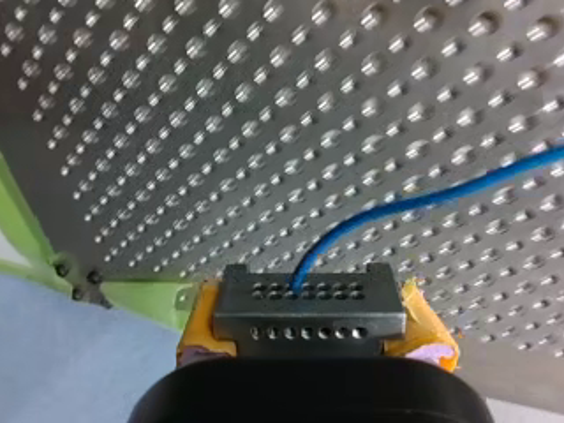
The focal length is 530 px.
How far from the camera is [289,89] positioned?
241mm

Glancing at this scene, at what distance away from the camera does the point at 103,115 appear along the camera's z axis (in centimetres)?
29.2

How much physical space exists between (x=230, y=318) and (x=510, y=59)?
152mm

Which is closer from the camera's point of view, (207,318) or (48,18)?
(207,318)

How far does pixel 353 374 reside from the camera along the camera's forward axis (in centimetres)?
8.1

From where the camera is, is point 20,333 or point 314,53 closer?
point 314,53

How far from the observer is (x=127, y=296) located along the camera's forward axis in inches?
16.12

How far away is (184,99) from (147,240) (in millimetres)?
127

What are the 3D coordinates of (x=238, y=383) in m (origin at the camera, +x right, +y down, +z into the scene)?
(-0.007, 0.026, 0.080)

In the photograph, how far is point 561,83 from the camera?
19.9 centimetres

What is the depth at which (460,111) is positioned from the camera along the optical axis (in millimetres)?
221

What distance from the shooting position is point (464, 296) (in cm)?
29.4

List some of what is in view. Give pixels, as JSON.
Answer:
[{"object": "blue cable", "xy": [471, 185]}]

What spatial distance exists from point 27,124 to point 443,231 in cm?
24.4

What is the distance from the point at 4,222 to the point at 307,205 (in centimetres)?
25.2

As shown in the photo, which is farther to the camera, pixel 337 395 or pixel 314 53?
pixel 314 53

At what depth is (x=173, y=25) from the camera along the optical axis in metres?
0.239

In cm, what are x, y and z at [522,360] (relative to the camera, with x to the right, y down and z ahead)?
(14.6, 9.0, 31.6)
